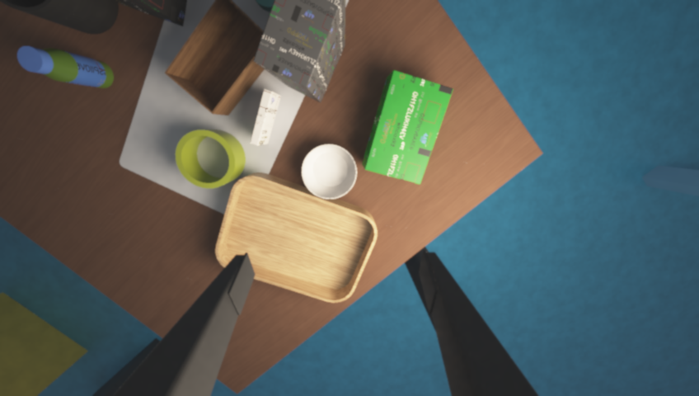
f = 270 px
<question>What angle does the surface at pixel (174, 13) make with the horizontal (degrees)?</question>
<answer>90</answer>
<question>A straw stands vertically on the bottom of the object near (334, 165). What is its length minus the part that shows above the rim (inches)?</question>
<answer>1.2</answer>
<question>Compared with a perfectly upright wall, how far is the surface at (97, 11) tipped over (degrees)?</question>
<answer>1</answer>
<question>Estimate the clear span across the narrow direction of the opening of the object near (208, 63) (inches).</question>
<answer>3.1</answer>
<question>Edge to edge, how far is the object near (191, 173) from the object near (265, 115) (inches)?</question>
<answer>1.4</answer>
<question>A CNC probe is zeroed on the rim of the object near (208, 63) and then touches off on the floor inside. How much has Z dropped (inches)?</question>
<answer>2.2</answer>
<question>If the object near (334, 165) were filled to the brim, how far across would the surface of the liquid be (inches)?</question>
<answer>3.6</answer>
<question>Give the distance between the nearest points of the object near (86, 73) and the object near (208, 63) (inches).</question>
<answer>4.7</answer>
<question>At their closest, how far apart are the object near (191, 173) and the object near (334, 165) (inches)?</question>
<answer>4.2</answer>
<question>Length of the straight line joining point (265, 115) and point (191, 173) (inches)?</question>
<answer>6.4</answer>
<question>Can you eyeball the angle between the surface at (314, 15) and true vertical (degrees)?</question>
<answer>90</answer>
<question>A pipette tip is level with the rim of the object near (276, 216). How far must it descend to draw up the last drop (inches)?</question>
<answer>1.4</answer>
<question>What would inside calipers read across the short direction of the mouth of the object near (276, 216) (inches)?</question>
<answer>7.0</answer>
